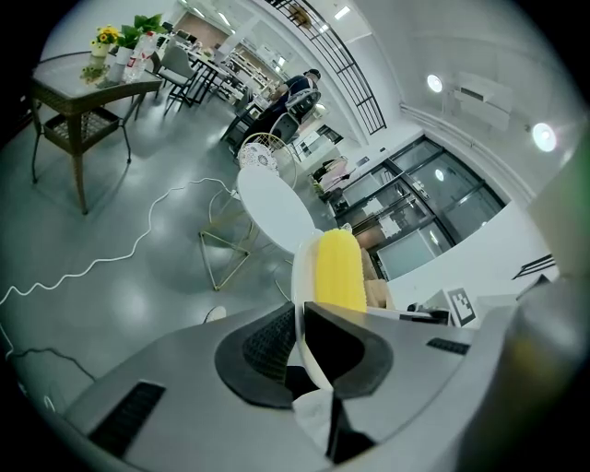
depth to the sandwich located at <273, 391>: Not in this picture.
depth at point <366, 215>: 399 cm.
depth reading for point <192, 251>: 78 cm.
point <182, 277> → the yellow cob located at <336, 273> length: 89 cm.
